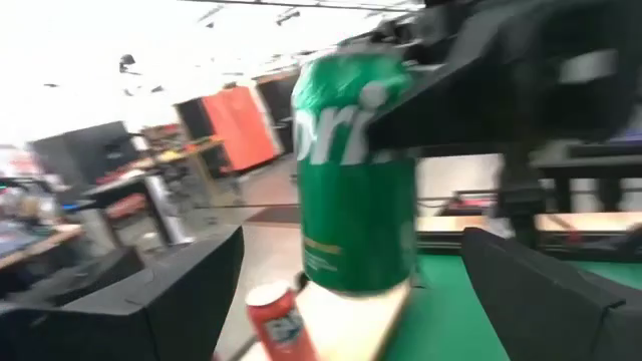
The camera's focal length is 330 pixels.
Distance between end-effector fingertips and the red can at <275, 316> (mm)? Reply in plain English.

Straight-line range from the fingertips to the red can at <275, 316>: 343 mm.

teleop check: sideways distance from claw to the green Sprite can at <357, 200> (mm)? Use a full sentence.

The side offset from the fingertips to the green Sprite can at <357, 200> works out to 6 mm right.

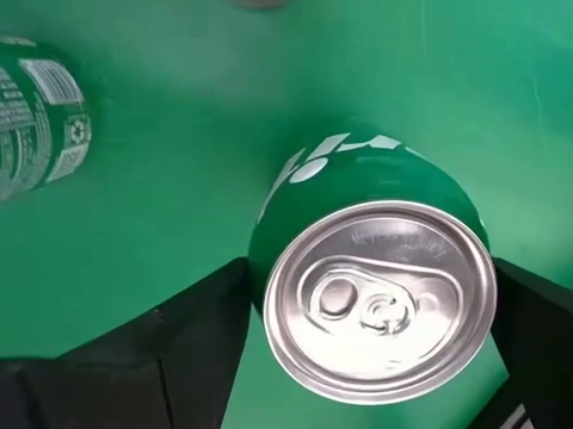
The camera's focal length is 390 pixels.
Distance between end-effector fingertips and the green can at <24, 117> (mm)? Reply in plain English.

Straight-line range from the fingertips to the green can at <24, 117>: 131 mm.

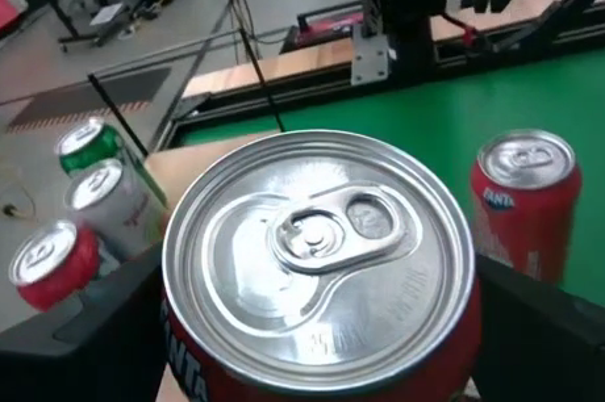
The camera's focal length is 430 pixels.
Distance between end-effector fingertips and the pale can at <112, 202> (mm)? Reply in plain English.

Straight-line range from the fingertips to the pale can at <112, 202>: 256 mm.

